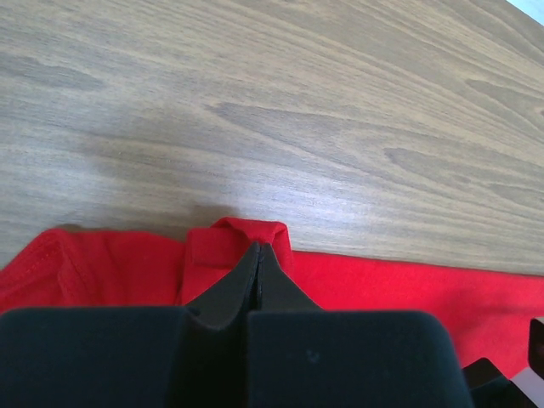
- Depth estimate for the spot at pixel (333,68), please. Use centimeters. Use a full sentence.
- The camera is separated from the spot at pixel (333,68) by 20.4 centimeters.
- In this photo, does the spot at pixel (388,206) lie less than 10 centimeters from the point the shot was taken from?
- No.
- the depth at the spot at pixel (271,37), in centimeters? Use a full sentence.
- From the viewpoint of this photo, the spot at pixel (271,37) is 18.6 centimeters away.
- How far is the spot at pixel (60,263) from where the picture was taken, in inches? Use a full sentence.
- The camera sees the spot at pixel (60,263) at a depth of 6.0 inches.
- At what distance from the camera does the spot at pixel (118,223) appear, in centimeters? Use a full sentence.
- The spot at pixel (118,223) sits 16.7 centimeters from the camera.
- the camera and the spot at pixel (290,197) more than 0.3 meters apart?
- No.
